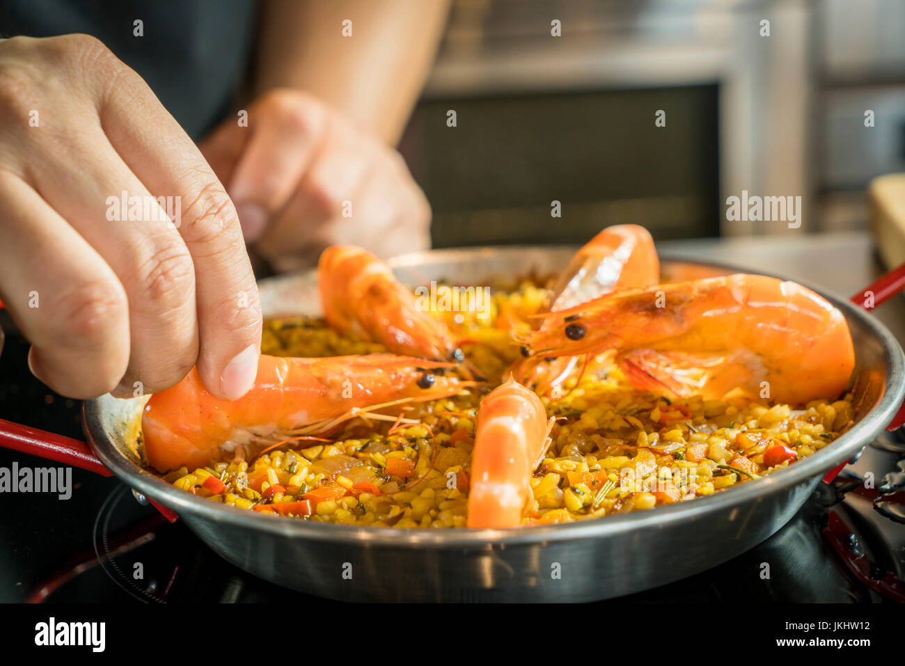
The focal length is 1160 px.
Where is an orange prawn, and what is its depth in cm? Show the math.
Location: (713, 337)
Endpoints: (528, 334), (851, 347)
Size in the image = sqrt((851 - 528)^2 + (347 - 334)^2) = 323 px
Physical size: about 11.0 cm
Depth = focal length * physical size / size in the image = 1160 * 11.0 / 323 = 39.5 cm
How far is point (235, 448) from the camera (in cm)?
37.3
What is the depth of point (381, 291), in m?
0.47
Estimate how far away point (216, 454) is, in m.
0.37
